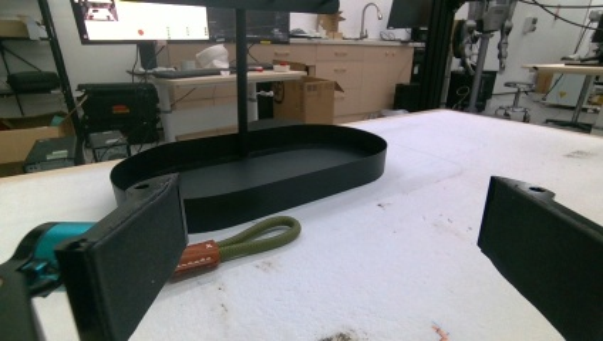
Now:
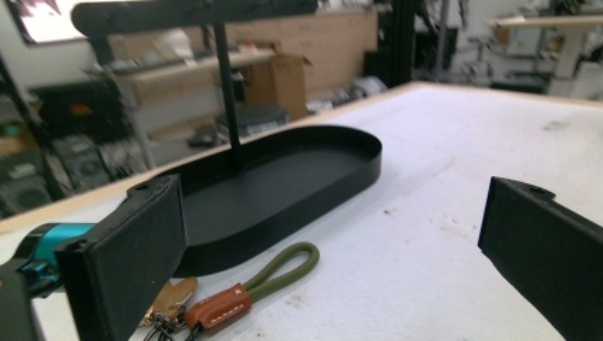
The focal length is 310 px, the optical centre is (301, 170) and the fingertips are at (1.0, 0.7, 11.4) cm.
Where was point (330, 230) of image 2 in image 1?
[318, 213]
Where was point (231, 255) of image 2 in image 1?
[212, 217]
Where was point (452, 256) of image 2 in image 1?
[440, 249]
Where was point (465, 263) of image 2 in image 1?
[452, 257]
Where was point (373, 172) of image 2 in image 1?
[374, 170]
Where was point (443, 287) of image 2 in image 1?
[422, 274]
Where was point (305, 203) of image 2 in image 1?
[296, 183]
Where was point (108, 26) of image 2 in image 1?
out of view
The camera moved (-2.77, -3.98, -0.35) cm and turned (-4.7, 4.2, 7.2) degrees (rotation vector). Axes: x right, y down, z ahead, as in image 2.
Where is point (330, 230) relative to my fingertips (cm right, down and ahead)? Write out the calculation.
In image 1: (318, 213)
Lens distortion: small
Without the rotation = (318, 213) rotated by (4.7, -4.2, -7.2) degrees = (299, 186)
Parallax in y = 186 - 230 = -44 px
Pixels from centre = 186 - 170 = 16 px
Depth = (focal length * move down - pixels from centre * move ahead) / parallax = (310 * (-3.98) - 16 * (-0.35)) / (-44) = (-1233.8 - (-5.6)) / (-44) = -1228.2 / (-44) = 27.9 cm
Right of the camera = (x - centre x) * depth / focal length = (330 - 301) * 27.9 / 310 = 2.6 cm
Down from the camera = (y - centre y) * depth / focal length = (230 - 170) * 27.9 / 310 = 5.4 cm
From the fingertips = (right, down, depth) - fingertips = (2.6, 5.4, 27.9) - (1.0, 0.7, 11.4) = (1.6, 4.7, 16.5) cm
Would the fingertips close on that exact spot? no
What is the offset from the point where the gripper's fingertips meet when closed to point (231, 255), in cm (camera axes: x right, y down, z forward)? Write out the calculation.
In image 1: (212, 217)
Lens distortion: small
Without the rotation = (212, 217) rotated by (4.7, -4.2, -7.2) degrees = (193, 204)
Parallax in y = 204 - 255 = -51 px
Pixels from centre = 204 - 170 = 34 px
Depth = (focal length * move down - pixels from centre * move ahead) / parallax = (310 * (-3.98) - 34 * (-0.35)) / (-51) = (-1233.8 - (-11.9)) / (-51) = -1221.9 / (-51) = 24.0 cm
Right of the camera = (x - centre x) * depth / focal length = (231 - 301) * 24.0 / 310 = -5.4 cm
Down from the camera = (y - centre y) * depth / focal length = (255 - 170) * 24.0 / 310 = 6.6 cm
From the fingertips = (right, down, depth) - fingertips = (-5.4, 6.6, 24.0) - (1.0, 0.7, 11.4) = (-6.4, 5.9, 12.6) cm
Would the fingertips close on that exact spot? no
